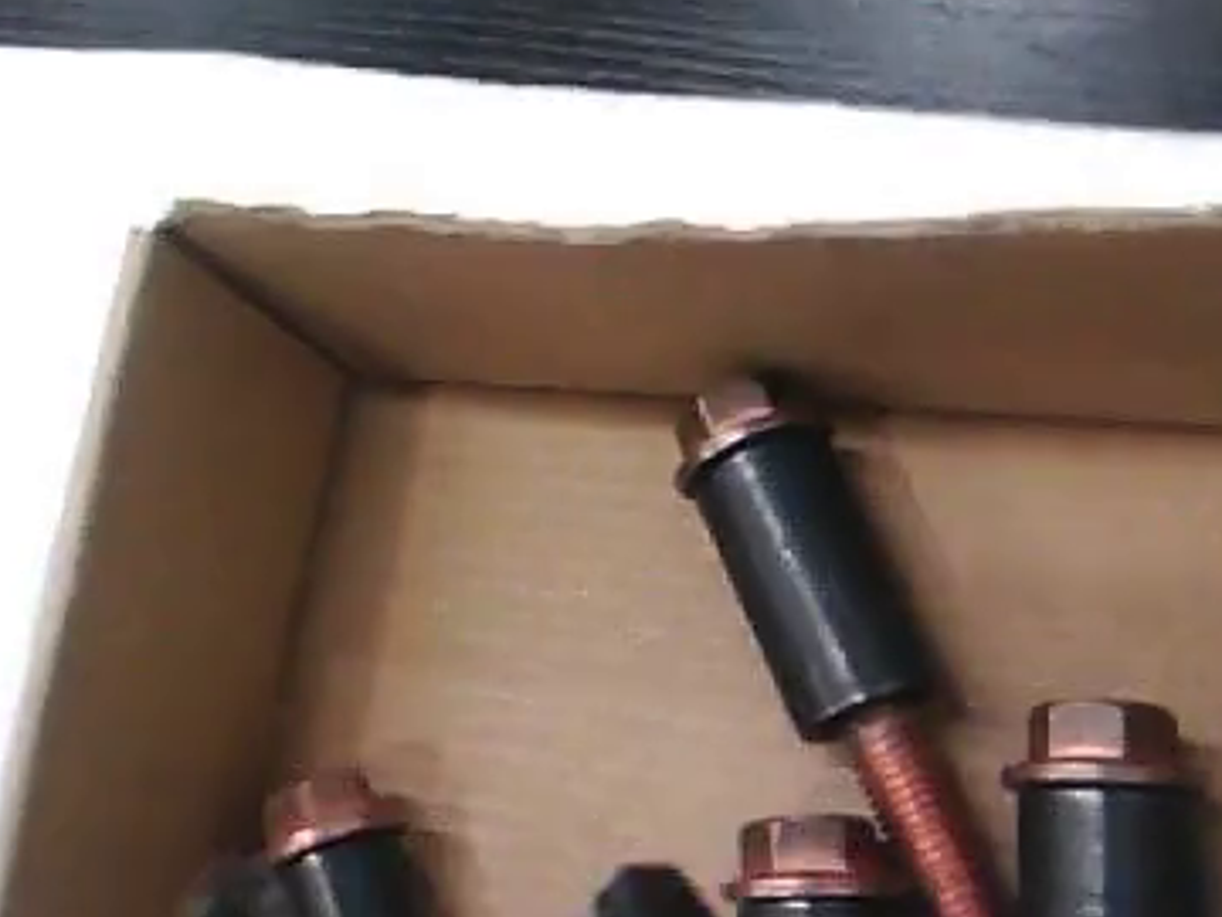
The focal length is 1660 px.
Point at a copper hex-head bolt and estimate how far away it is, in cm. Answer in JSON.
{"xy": [812, 579], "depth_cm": 18.9}
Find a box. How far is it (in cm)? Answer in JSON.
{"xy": [1182, 463], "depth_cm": 19.4}
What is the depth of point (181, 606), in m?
0.204
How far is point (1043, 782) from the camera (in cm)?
17.6
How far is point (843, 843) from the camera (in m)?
0.181
